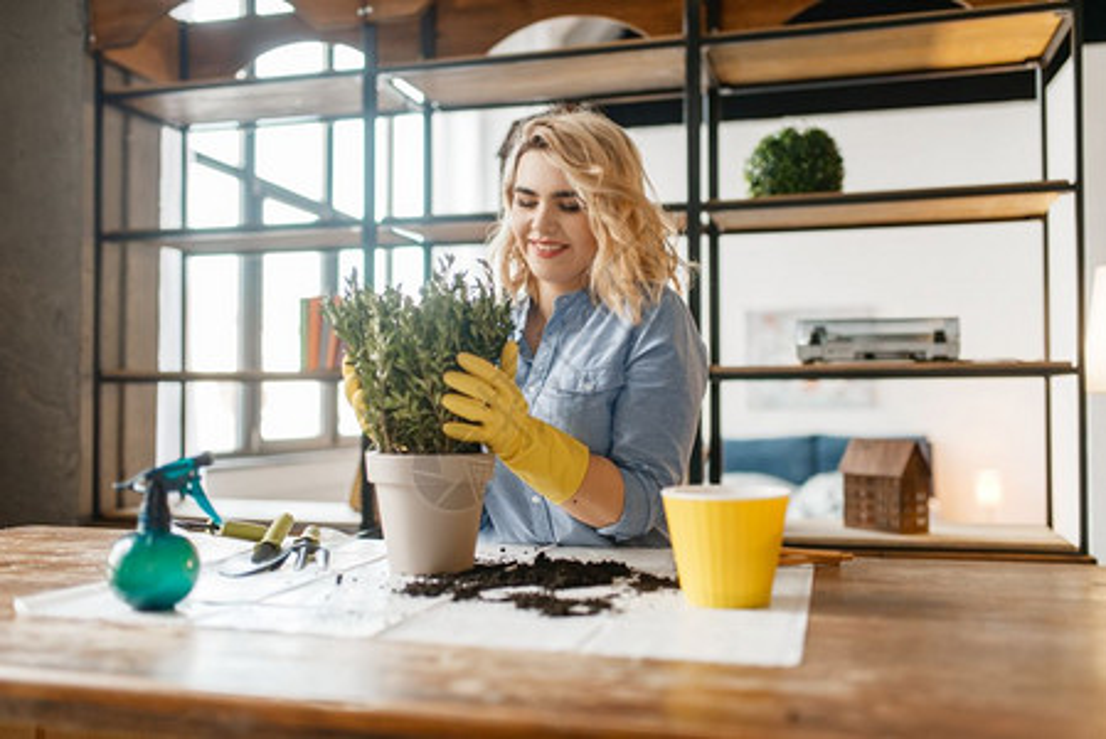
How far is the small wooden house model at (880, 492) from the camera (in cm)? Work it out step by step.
Edges: (887, 438), (887, 533)
Actual size ≈ 23.1 cm
Size in the image = 533 - 438 = 95 px
Focal length ≈ 980 px
Depth = focal length × actual size / size in the image = 980 × 23.1 / 95 = 238.3 cm
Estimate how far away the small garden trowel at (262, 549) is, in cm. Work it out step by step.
Edges: (221, 574), (292, 515)
Actual size ≈ 10.3 cm
Size in the image = √((292 - 221)² + (574 - 515)²) = 92 px
Depth = focal length × actual size / size in the image = 980 × 10.3 / 92 = 109.7 cm
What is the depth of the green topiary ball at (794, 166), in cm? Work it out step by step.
Edges: (744, 165), (844, 165)
Actual size ≈ 25.2 cm
Size in the image = 844 - 744 = 100 px
Depth = focal length × actual size / size in the image = 980 × 25.2 / 100 = 247.0 cm
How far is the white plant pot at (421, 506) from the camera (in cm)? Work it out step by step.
Edges: (366, 465), (493, 465)
Actual size ≈ 13.1 cm
Size in the image = 493 - 366 = 127 px
Depth = focal length × actual size / size in the image = 980 × 13.1 / 127 = 101.1 cm
